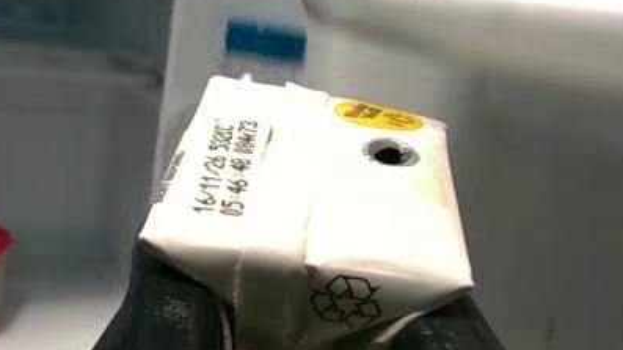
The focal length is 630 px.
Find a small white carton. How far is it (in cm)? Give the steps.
Position in the image: (309, 218)
Opposite edges: (162, 190), (470, 266)
Apparent size = √((470 - 162)² + (266 - 190)²) = 317 px
Physical size ≈ 3.6 cm
Distance from the camera = focal length · physical size / apparent size = 630 · 3.6 / 317 = 7.2 cm
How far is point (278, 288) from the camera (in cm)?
6.9
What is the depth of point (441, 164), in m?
0.083
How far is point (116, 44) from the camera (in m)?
0.493
